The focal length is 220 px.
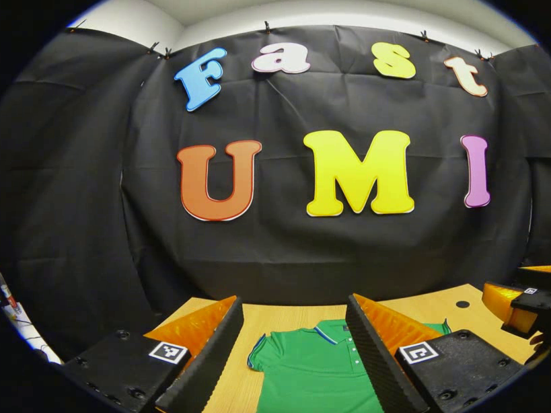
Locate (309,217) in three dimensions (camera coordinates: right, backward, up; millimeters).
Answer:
(101, -644, -38)

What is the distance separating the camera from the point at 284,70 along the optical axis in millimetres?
681

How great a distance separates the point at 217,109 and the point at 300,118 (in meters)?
0.318

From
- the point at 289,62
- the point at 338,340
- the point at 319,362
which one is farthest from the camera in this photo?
the point at 289,62

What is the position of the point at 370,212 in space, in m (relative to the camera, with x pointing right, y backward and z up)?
(0.293, -0.620, -0.019)

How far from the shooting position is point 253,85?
69.8 centimetres

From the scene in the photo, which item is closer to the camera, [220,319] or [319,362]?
[220,319]

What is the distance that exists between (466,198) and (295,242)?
2.012 ft

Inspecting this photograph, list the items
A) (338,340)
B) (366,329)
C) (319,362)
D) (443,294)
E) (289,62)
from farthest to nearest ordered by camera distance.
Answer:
(289,62) > (443,294) > (338,340) > (319,362) > (366,329)

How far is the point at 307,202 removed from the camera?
648 mm

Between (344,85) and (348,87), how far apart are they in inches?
0.54

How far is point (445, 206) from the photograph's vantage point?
0.532m

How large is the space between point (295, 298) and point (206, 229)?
0.396 metres

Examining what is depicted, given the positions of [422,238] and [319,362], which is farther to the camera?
[422,238]

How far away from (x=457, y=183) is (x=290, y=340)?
746 millimetres

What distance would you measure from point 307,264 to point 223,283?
30.1cm

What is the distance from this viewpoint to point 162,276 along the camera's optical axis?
28.49 inches

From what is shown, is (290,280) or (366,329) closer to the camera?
(366,329)

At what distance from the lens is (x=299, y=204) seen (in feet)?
2.140

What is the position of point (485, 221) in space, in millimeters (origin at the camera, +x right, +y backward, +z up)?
(773, -512, -55)

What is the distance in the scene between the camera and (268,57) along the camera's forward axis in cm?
68.7

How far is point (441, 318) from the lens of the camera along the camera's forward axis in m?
0.382

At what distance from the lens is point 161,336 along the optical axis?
0.263ft
